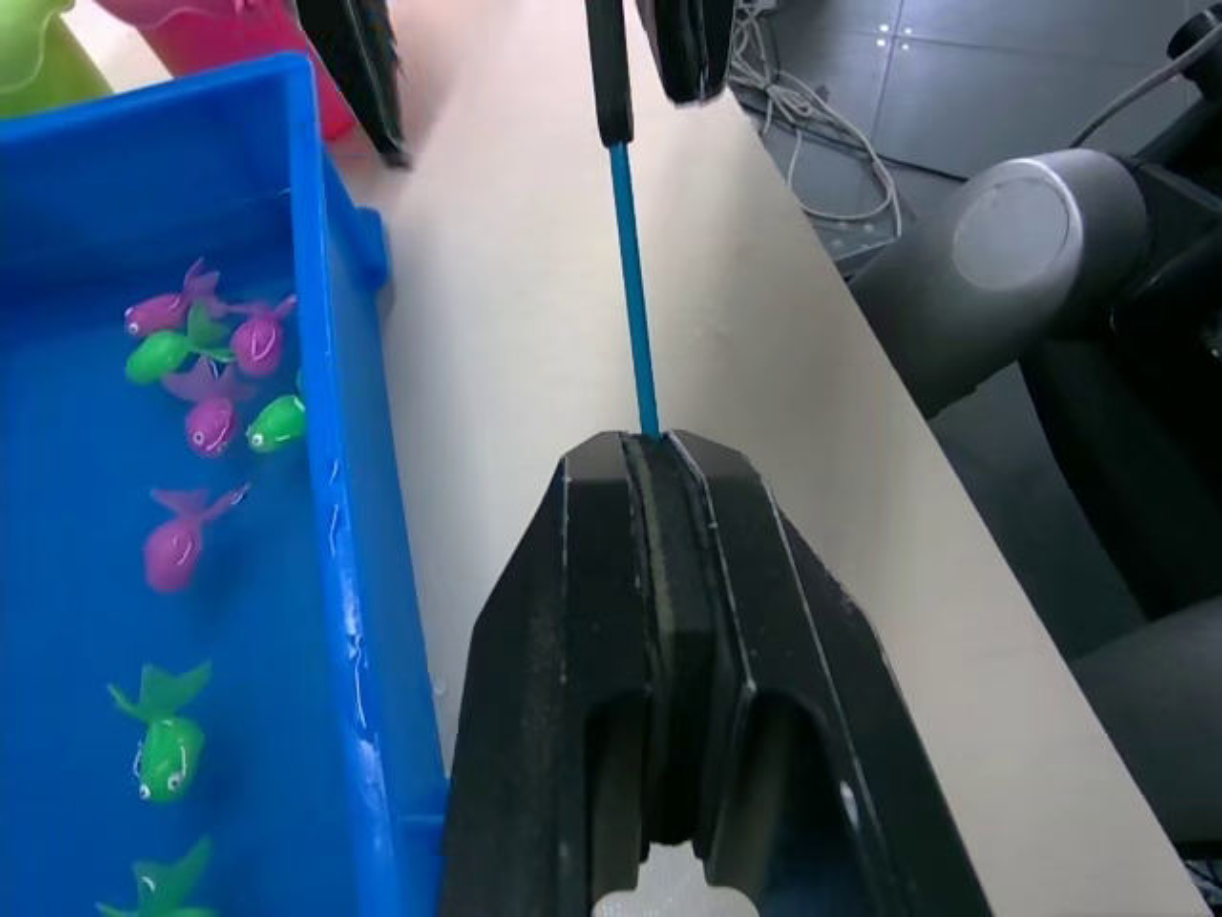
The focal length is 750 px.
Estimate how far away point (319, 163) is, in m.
0.227
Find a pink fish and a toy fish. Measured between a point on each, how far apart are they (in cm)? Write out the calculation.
Pink fish: pixel (214, 392), depth: about 26.1 cm
Toy fish: pixel (167, 755), depth: about 19.7 cm
Difference in the image plane: about 10.4 cm
Depth difference = 26.1 - 19.7 = 6.4 cm
Total distance = sqrt(difference in the image plane^2 + depth difference^2) = sqrt(10.4^2 + 6.4^2) = 12.2 cm
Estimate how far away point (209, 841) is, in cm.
19.3
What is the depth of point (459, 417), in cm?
27.0
